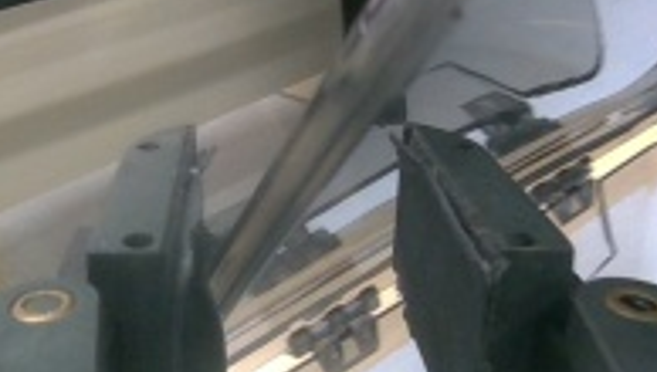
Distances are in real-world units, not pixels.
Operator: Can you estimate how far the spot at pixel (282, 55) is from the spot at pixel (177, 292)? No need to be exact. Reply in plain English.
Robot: They're about 66 inches apart.
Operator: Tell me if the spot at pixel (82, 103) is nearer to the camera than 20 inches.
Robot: no
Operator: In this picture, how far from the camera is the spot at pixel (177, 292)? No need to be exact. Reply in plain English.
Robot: Somewhere near 3 inches.
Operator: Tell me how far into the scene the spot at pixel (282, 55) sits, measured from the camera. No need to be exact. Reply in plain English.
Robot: Roughly 67 inches.
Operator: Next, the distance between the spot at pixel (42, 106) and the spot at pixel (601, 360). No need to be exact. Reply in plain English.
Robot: Somewhere around 55 inches.
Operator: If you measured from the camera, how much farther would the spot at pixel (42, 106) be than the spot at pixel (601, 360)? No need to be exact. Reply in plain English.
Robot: It's 50 inches farther away.
